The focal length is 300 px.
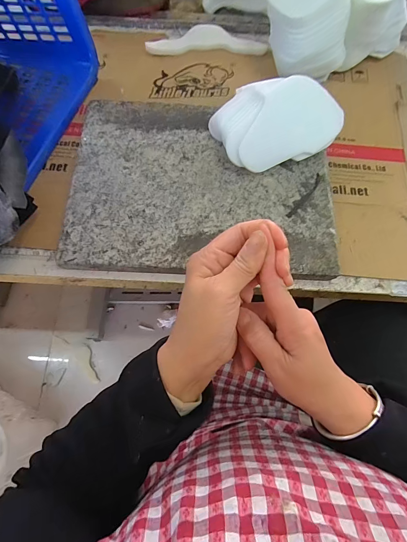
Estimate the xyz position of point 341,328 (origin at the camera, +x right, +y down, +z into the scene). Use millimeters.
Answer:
(244, 101, 533)

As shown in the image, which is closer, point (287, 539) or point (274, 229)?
point (287, 539)

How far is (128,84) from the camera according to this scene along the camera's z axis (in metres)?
0.566

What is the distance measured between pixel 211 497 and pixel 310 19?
64.2 cm

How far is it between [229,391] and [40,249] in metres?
0.359

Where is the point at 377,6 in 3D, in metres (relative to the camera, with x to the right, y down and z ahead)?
(0.277, -0.422, 0.480)

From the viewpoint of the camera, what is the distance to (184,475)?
22.3 cm

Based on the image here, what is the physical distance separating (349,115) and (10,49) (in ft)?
2.098

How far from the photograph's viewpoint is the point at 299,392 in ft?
0.797

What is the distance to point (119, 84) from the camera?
0.566 meters

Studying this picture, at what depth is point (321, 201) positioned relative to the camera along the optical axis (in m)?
0.458

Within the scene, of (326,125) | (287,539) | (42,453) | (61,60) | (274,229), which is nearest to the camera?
(287,539)

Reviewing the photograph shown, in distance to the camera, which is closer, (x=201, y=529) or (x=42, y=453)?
(x=201, y=529)

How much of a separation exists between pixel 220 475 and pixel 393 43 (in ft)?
2.566

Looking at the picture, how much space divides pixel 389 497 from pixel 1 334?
4.390 feet

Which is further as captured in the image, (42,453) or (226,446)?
(42,453)

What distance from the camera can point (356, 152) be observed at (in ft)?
1.719

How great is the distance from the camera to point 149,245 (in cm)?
42.9

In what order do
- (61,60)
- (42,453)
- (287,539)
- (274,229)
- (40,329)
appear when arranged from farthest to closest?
(40,329), (61,60), (42,453), (274,229), (287,539)

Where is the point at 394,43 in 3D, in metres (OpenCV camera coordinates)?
(0.372, -0.444, 0.588)

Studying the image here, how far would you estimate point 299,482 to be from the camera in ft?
0.664

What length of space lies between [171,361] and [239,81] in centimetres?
54.8

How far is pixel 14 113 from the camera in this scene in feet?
1.741
